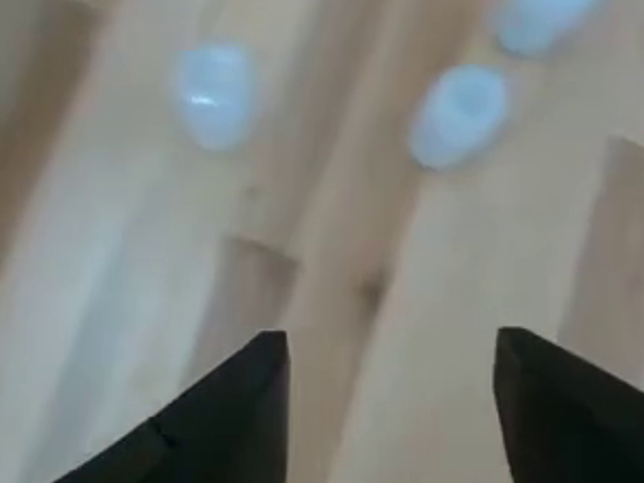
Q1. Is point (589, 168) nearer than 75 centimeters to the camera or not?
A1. yes

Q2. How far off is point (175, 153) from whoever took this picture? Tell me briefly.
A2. 34.8 centimeters, roughly.

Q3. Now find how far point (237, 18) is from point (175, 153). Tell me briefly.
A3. Close to 7.7 centimeters.

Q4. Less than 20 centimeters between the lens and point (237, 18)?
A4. no

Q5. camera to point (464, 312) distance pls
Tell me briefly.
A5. Depth: 35.1 centimeters.

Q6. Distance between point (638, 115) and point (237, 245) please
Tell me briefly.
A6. Around 22.3 centimeters.

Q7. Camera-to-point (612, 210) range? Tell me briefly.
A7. Approximately 36.7 centimeters.

